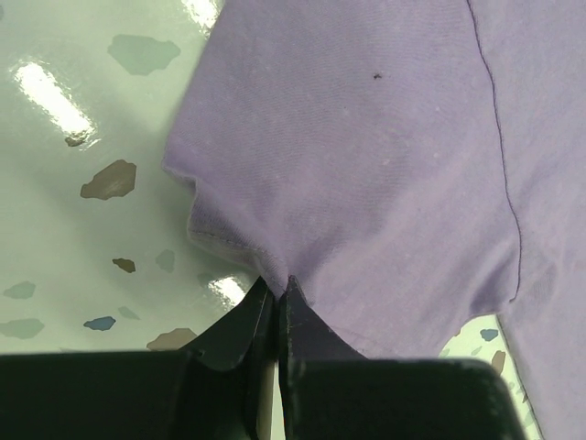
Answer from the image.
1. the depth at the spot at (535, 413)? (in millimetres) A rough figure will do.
It's about 267 millimetres away.
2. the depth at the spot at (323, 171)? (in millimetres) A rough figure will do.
It's about 150 millimetres away.
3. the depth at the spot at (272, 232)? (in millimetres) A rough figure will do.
It's about 151 millimetres away.
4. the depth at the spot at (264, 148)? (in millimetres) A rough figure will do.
It's about 139 millimetres away.
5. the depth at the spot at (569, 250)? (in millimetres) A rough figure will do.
It's about 213 millimetres away.
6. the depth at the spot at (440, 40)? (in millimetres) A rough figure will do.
It's about 146 millimetres away.
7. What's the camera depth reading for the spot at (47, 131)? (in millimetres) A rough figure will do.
Maybe 116 millimetres.
